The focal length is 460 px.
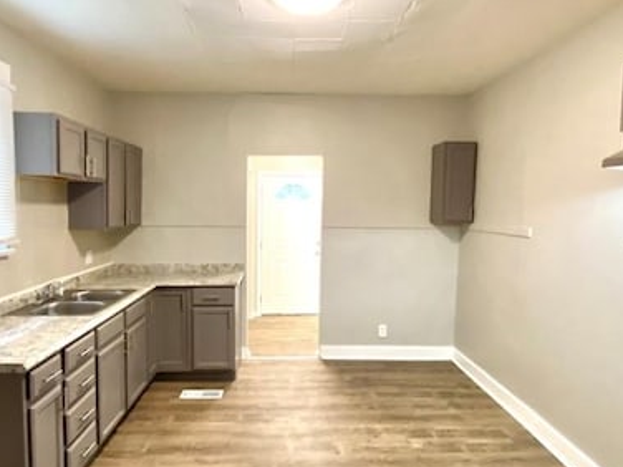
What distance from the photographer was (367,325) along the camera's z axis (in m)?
4.94

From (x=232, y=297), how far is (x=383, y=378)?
1623mm

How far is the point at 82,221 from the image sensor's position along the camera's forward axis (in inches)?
145

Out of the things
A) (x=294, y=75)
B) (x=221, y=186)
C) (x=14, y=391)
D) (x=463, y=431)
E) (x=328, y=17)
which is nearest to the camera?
(x=14, y=391)

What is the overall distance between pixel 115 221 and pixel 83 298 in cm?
78

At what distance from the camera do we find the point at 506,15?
2.74 metres

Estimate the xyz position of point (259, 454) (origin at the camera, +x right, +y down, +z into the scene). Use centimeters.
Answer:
(-35, 144, 297)

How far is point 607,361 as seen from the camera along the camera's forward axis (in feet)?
8.80

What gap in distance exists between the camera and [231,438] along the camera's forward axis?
3.18 metres

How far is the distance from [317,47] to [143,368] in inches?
112

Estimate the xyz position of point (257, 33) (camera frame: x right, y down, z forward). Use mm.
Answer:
(-358, -1291, 2985)

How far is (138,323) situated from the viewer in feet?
11.8

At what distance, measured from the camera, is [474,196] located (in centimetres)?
458

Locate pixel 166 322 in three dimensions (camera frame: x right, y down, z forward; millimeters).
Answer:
(-1321, 802, 4101)

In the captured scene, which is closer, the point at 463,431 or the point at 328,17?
the point at 328,17

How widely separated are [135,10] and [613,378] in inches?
133

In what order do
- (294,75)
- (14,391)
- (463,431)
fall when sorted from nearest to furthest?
(14,391) → (463,431) → (294,75)

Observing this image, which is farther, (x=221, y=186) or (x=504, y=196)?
(x=221, y=186)

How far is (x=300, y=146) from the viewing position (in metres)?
4.76

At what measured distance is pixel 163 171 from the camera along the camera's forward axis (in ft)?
15.4

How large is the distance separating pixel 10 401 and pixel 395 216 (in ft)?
12.4

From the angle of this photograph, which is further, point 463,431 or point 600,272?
point 463,431

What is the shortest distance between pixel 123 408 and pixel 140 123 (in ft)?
9.18
